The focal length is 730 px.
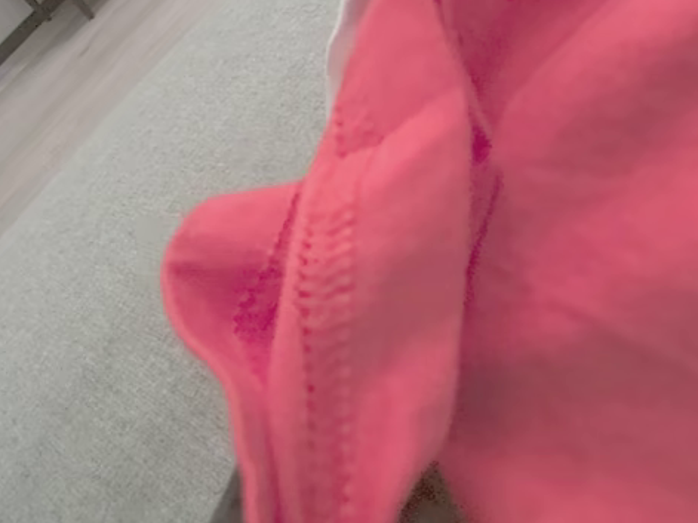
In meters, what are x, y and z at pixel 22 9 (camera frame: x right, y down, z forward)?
(-0.975, -0.750, 2.224)

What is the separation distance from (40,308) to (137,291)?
0.253ft

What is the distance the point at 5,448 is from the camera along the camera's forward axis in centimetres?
28.2

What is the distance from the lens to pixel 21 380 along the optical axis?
307 millimetres

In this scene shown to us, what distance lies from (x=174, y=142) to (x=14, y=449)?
0.555 feet

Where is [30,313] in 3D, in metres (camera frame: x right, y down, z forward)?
(-0.152, 0.025, 0.342)

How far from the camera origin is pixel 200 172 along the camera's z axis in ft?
1.059

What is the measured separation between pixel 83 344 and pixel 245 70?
0.168 metres

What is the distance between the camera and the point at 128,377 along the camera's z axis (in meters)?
0.257

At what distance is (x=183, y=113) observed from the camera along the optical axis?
0.396m

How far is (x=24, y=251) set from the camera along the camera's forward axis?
0.400 metres

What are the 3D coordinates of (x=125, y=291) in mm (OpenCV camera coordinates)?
(-91, 12, 295)

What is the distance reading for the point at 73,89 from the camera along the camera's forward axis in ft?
6.042

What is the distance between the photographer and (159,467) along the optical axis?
0.718 ft

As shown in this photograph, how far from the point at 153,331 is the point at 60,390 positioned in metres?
0.053

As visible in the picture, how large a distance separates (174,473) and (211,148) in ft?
0.555

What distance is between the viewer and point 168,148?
371mm
